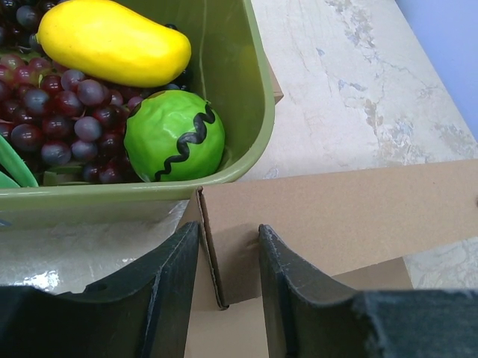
The green ball won't move. To reach it, does the yellow mango go up or down in the image?
down
For the gripper to line itself up with the green ball, does it need to move left or right?
left
Relative to the box @ (352, 223), where is the green ball @ (175, 136) along the camera's left/right, up/down and forward/back axes? Report lengths in cm. Use signs: + is right and up and forward.
[-11.7, +5.9, +3.4]
